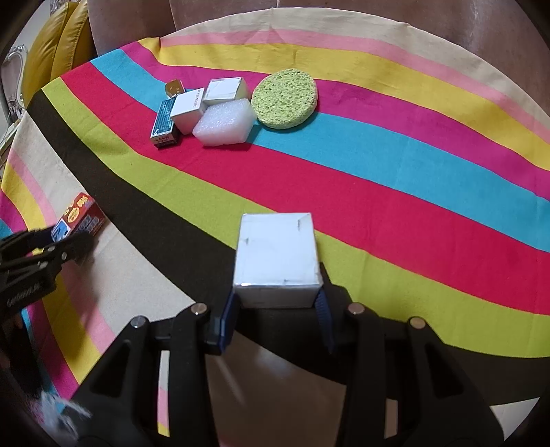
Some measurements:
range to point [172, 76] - 279 millimeters
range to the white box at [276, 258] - 104 millimeters
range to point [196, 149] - 224 millimeters
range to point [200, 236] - 152 millimeters
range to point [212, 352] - 66 millimeters
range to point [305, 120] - 216 millimeters
